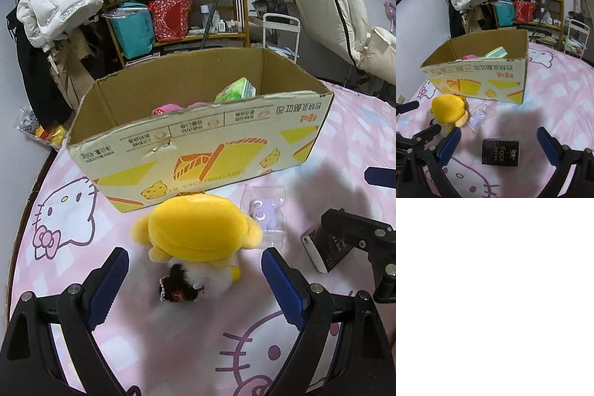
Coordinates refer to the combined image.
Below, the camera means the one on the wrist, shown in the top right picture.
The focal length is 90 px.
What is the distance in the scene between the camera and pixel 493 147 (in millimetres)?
142

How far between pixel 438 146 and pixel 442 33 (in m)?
1.273

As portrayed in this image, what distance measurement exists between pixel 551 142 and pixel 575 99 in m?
0.182

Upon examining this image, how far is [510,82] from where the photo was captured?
142mm

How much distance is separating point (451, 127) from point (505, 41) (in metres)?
0.249

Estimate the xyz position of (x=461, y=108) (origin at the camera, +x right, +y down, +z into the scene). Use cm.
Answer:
(-7.2, 2.0, 19.0)

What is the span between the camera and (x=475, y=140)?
0.172 meters

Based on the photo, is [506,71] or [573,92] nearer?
[506,71]

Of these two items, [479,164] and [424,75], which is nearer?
[479,164]

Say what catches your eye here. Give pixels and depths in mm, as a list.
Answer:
- black tissue pack (500, 152): 137 mm
- cardboard box (484, 79): 152 mm

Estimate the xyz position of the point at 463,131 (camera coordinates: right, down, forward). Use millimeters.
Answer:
(-69, 71, 186)

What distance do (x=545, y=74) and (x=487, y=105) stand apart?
176 millimetres

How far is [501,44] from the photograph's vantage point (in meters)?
0.223

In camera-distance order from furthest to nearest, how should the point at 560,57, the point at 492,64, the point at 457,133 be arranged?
the point at 560,57
the point at 492,64
the point at 457,133

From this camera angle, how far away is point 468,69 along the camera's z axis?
0.139 meters

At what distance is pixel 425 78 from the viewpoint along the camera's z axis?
0.927 meters

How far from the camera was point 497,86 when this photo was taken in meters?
0.161

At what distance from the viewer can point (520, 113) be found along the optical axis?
0.608ft
